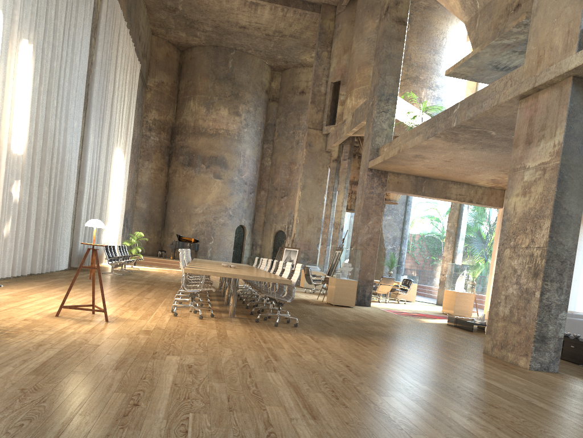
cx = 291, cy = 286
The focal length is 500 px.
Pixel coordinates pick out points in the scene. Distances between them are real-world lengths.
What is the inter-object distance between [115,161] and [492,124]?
1417cm

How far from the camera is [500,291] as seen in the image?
294 inches

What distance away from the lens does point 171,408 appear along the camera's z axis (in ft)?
10.9

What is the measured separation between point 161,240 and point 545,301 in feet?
78.4

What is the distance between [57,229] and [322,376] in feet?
32.1

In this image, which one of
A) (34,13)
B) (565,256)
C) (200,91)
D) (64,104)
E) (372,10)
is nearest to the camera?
(565,256)

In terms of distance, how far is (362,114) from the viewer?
1599cm

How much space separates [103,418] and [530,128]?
6.90m

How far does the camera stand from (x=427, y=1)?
16.7 metres

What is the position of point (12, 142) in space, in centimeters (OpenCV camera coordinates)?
(-500, -258, 896)

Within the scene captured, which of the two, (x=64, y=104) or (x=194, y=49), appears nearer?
(x=64, y=104)

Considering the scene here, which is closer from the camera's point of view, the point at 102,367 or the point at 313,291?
the point at 102,367

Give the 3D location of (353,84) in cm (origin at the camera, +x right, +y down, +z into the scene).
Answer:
(225, -730, 1805)

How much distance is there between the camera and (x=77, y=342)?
497 centimetres

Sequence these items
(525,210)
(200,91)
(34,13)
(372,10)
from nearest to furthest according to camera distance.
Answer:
(525,210) → (34,13) → (372,10) → (200,91)

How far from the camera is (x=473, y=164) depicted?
11988 mm

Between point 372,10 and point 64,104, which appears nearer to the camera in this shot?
point 64,104

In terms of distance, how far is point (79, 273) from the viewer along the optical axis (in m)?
13.6

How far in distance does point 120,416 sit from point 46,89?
32.1 feet

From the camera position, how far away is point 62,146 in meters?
12.0

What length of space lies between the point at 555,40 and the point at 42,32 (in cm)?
916

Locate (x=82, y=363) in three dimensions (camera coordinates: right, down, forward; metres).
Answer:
(-1.76, 0.64, 4.20)

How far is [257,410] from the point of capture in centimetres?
349
